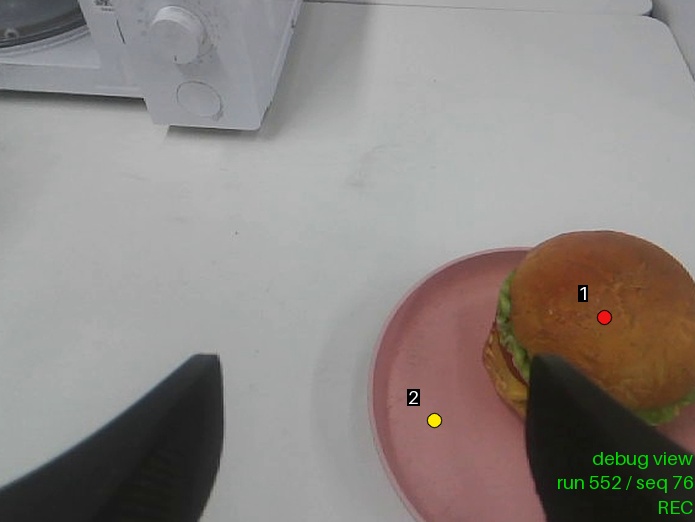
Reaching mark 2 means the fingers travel 0.036 meters to the right, 0.153 meters down and 0.190 meters forward.
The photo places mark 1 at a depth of 0.288 meters.
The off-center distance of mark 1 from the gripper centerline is 0.109 meters to the right.
